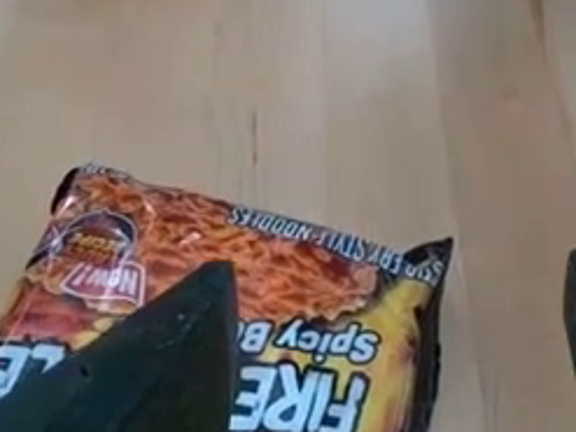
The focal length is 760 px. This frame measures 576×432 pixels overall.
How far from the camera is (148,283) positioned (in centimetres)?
22.4

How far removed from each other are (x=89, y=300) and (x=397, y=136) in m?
0.130

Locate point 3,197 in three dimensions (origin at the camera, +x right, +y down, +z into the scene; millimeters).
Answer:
(-103, -7, 281)

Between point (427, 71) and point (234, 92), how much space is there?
0.079 meters

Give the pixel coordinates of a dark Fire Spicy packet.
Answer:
[243, 330]

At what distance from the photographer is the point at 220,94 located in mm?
304

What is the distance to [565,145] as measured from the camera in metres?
0.282

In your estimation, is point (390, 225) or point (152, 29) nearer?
point (390, 225)

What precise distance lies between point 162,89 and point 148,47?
25 millimetres

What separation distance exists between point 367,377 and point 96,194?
10.2cm

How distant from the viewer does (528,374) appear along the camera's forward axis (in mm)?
233

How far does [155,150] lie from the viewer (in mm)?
289

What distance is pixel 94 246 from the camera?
232 millimetres

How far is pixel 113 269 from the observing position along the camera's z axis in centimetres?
22.8

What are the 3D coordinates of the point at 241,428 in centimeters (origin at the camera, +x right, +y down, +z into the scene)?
(-1.2, 5.5, 20.2)

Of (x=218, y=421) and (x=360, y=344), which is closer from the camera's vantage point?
(x=218, y=421)

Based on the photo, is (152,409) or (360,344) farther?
(360,344)

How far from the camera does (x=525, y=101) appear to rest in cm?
29.5
